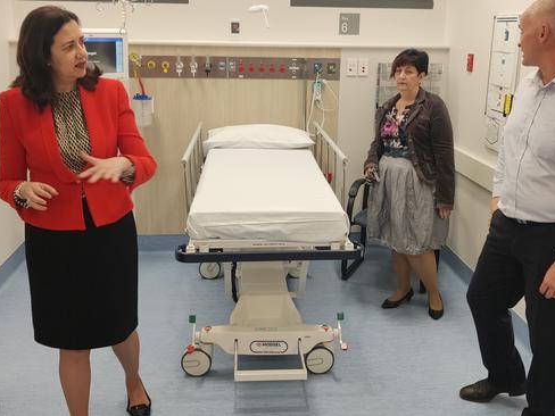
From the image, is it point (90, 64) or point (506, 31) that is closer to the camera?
point (90, 64)

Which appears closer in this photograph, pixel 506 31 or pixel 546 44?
pixel 546 44

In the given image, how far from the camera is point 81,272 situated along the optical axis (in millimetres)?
2117

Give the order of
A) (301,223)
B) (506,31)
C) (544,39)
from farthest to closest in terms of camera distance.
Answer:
(506,31) > (301,223) > (544,39)

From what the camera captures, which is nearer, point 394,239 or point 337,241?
point 337,241

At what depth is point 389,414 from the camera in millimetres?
2683

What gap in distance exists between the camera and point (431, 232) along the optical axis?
11.5 ft

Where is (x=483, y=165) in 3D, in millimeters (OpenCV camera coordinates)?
(1209, -250, 3727)

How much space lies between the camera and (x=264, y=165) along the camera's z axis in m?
3.40

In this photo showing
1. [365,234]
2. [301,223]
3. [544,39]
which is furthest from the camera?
[365,234]

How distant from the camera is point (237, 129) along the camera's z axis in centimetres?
407

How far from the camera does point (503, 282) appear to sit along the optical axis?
243 centimetres

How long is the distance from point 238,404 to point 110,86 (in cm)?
144

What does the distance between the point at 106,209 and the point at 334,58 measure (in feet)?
8.91

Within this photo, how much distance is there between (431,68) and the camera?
4.38 meters

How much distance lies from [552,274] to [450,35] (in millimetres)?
2766

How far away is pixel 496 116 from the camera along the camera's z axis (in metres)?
3.61

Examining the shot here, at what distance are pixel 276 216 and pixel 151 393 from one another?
39.0 inches

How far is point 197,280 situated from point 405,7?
2372mm

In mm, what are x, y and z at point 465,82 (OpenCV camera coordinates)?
(1217, -813, 4114)

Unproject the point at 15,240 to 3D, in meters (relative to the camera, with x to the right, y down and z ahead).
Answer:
(-1.74, 0.22, 4.21)

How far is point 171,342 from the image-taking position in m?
3.26

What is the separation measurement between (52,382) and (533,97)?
234 centimetres
